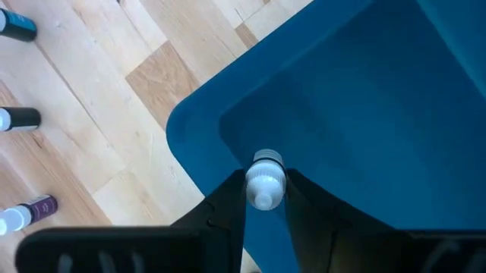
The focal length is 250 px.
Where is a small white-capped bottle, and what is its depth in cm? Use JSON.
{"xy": [266, 174], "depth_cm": 9.6}
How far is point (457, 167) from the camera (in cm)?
17.9
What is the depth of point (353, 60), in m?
0.179
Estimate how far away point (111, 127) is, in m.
0.202
